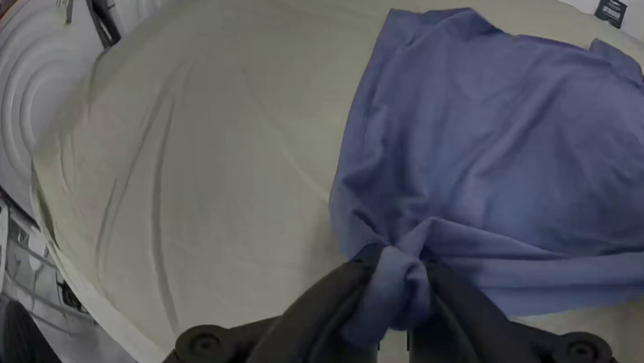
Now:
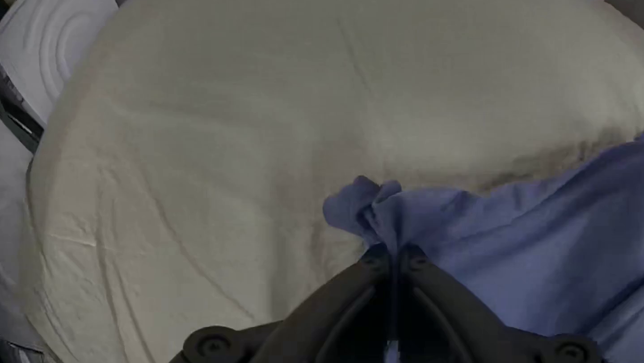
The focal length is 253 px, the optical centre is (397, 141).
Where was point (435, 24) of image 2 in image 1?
[487, 16]
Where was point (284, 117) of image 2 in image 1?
[362, 36]
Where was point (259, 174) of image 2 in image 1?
[335, 59]
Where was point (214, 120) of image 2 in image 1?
[306, 30]
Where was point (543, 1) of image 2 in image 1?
[585, 27]
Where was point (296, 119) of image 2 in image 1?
[371, 38]
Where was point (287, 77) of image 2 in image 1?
[368, 19]
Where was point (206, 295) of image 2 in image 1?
[252, 123]
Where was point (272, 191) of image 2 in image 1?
[342, 68]
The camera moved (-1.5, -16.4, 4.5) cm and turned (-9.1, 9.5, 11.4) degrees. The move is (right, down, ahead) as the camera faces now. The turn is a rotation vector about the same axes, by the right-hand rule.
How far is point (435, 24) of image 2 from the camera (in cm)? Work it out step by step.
In image 1: (487, 16)
Lens distortion: too large to triangulate
Estimated depth ≈ 40.7 cm
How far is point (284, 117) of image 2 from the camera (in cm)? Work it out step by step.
In image 1: (362, 36)
Lens distortion: too large to triangulate
Estimated depth ≈ 26.9 cm
